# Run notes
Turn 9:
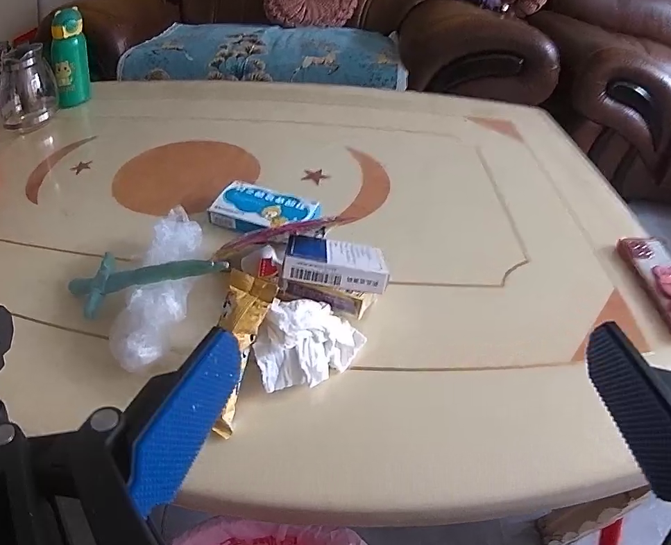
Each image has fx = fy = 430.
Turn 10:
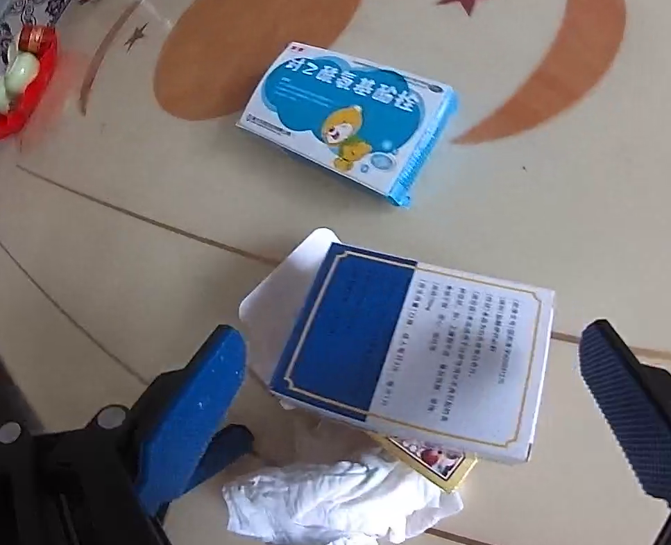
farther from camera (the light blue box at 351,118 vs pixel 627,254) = light blue box at 351,118
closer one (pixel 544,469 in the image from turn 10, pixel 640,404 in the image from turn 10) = pixel 640,404 in the image from turn 10
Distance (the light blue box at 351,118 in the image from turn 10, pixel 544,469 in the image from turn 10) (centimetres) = 18
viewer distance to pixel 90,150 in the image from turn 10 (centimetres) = 36
